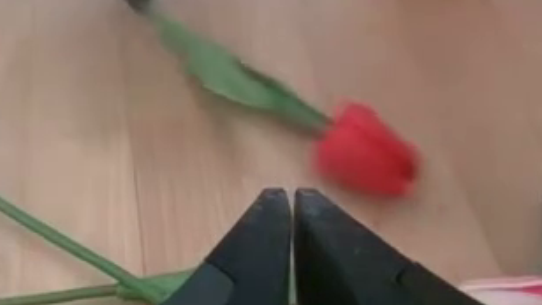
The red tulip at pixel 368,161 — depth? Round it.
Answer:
24 cm.
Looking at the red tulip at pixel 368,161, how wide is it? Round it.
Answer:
4 cm.
